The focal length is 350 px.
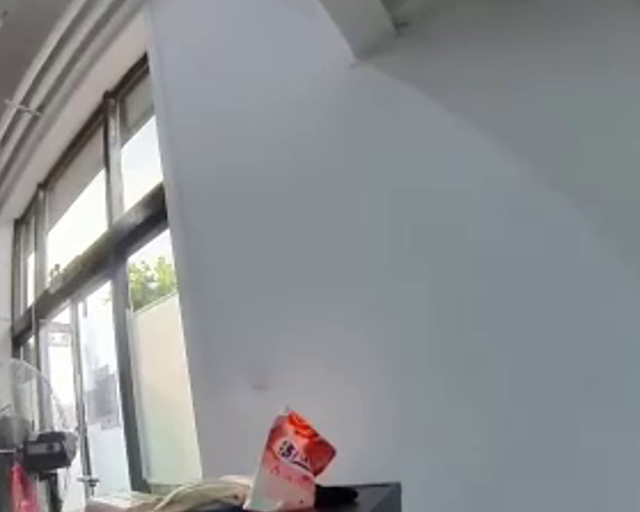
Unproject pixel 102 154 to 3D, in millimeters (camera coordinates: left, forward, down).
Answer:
(2088, 3148, -1161)

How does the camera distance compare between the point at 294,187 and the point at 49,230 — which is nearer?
the point at 294,187

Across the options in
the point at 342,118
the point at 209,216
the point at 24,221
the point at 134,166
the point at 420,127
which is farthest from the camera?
the point at 24,221

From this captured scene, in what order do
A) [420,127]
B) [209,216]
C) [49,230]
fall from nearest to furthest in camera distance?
[420,127] → [209,216] → [49,230]

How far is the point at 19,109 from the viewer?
3.00 metres

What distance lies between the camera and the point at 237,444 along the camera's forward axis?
124.9 cm

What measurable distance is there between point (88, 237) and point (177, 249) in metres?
1.82

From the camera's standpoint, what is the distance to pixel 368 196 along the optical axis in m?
1.34

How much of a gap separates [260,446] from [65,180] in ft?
13.11

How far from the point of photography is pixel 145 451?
6.050 feet

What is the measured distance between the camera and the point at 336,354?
1214 millimetres

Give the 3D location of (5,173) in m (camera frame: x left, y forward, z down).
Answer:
(3.977, 3.547, -1.456)

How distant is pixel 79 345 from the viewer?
247.4 centimetres

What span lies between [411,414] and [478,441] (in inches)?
8.59

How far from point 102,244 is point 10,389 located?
2.56 meters

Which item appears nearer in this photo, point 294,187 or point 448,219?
point 448,219

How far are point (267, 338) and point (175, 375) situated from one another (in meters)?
0.97

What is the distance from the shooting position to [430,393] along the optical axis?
1.05m

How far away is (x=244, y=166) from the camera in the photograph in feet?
5.43

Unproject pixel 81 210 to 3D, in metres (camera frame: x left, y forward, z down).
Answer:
(2.362, 3.095, -0.621)

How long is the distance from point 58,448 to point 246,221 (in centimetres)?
124.5

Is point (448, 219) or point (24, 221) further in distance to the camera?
point (24, 221)

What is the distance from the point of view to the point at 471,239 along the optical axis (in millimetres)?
1153
